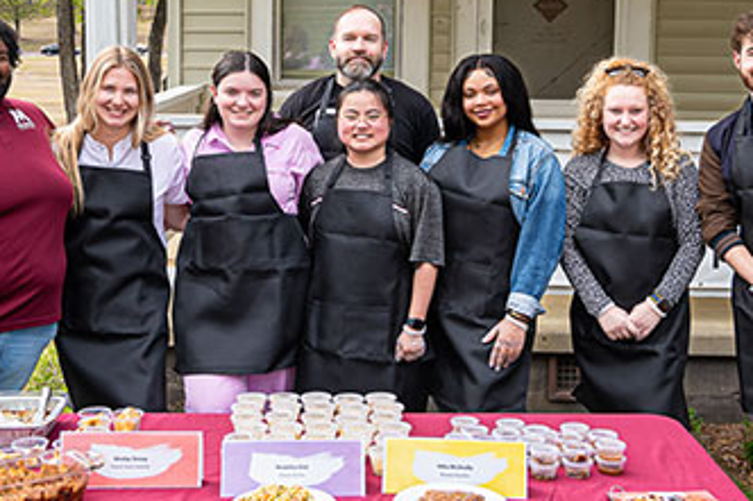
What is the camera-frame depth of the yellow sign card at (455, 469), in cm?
277.7
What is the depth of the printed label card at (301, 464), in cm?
277.1
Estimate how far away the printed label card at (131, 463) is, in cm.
281.4
